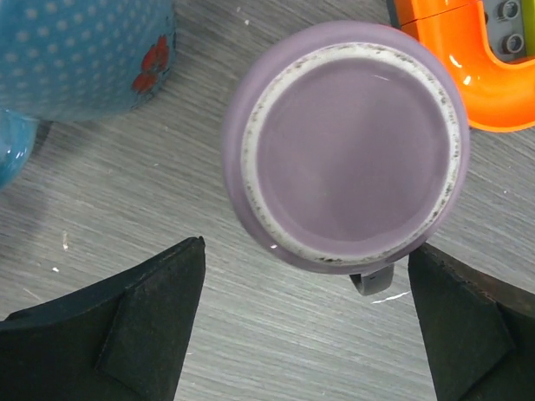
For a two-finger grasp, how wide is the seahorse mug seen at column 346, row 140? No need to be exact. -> Probably around 0.08 m.
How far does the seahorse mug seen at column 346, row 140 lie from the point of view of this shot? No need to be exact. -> 0.11 m or so.
